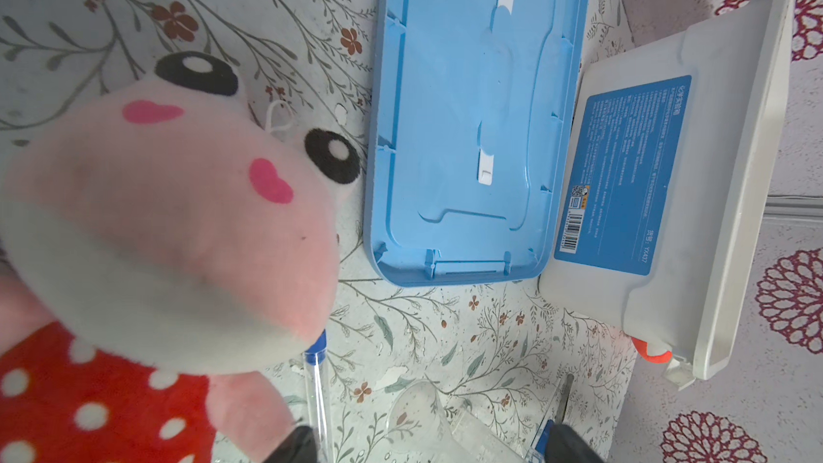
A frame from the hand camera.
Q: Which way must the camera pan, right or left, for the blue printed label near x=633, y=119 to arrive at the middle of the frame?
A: right
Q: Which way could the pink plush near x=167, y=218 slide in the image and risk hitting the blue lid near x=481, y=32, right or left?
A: right
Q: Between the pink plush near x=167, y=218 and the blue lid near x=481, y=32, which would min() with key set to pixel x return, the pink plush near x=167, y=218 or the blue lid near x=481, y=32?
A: the pink plush
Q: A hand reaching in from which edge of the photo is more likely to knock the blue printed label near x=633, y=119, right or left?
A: right
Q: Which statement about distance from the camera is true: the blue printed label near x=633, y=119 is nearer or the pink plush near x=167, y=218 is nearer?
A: the pink plush is nearer
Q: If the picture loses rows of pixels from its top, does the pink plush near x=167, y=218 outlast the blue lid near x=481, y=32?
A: yes
